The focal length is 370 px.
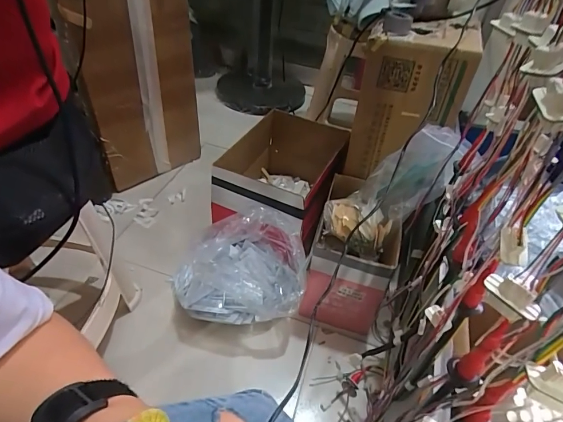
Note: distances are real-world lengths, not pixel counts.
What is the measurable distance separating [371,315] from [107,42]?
37.85 inches

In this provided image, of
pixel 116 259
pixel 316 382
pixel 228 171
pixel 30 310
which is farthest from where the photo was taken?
pixel 116 259

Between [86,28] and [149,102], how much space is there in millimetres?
246

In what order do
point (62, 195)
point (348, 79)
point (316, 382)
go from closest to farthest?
point (62, 195), point (316, 382), point (348, 79)

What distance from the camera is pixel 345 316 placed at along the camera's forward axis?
87.8 centimetres

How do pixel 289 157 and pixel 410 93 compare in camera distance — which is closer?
pixel 410 93

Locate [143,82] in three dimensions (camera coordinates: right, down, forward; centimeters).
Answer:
(-39.2, -36.4, 105.6)

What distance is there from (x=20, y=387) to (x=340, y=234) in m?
0.661

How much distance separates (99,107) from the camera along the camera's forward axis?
1.111 m

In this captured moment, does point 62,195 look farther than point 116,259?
No

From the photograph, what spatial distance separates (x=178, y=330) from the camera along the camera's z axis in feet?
2.886

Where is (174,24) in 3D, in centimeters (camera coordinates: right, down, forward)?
(-28.5, -49.7, 99.0)

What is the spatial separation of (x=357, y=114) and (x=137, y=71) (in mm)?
610

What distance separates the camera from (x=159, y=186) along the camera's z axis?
49.48 inches

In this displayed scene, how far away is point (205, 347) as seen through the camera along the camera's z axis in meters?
0.852

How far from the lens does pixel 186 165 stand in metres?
1.343

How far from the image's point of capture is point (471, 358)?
353 millimetres

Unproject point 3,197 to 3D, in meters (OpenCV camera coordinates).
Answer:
(-0.300, -0.015, 0.403)

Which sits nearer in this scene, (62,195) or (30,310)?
(30,310)

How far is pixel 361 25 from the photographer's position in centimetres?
122.4

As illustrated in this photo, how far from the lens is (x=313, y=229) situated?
95.4 centimetres

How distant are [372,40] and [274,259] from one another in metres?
0.544

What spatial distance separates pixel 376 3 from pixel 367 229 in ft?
2.779
